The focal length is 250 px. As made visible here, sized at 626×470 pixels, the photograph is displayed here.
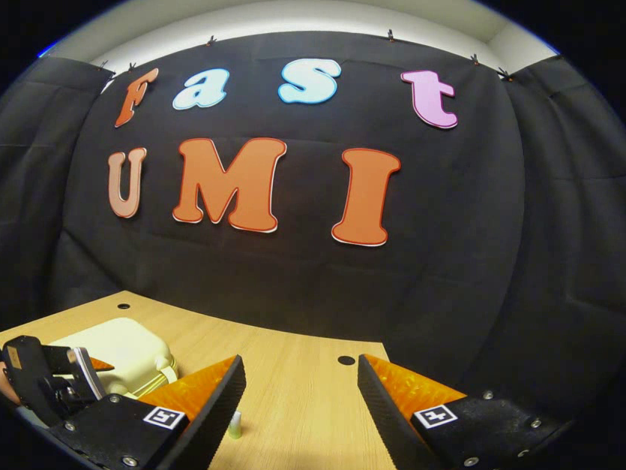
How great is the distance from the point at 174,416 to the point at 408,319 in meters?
0.754

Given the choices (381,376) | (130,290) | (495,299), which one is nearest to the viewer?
(381,376)

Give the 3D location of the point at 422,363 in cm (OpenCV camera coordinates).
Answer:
(40.3, 50.9, 68.2)

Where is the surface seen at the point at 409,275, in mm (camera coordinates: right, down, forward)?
(288, 132, 665)

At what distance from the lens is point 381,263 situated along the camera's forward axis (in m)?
0.666

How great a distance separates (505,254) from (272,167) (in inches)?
32.10

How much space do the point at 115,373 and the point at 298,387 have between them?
40.1 centimetres

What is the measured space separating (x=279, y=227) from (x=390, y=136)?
446mm

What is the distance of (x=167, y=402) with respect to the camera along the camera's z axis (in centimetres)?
6.7

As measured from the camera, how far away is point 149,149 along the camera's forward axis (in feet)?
2.221

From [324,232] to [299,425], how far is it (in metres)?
0.543

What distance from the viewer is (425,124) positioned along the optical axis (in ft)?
2.021

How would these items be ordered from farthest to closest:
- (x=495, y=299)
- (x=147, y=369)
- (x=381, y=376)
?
(x=495, y=299) → (x=147, y=369) → (x=381, y=376)

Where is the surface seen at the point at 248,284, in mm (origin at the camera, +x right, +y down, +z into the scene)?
(-198, 173, 708)

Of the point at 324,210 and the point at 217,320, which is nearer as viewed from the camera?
the point at 324,210

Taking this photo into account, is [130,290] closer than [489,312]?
No

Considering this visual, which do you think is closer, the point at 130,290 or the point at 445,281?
the point at 445,281

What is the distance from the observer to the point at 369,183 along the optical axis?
0.640 metres

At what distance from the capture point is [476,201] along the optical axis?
0.624 meters

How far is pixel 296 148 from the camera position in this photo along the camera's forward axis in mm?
643

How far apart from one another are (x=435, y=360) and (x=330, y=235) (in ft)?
2.097

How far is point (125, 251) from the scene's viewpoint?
0.726m

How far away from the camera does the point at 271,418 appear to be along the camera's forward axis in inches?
13.22
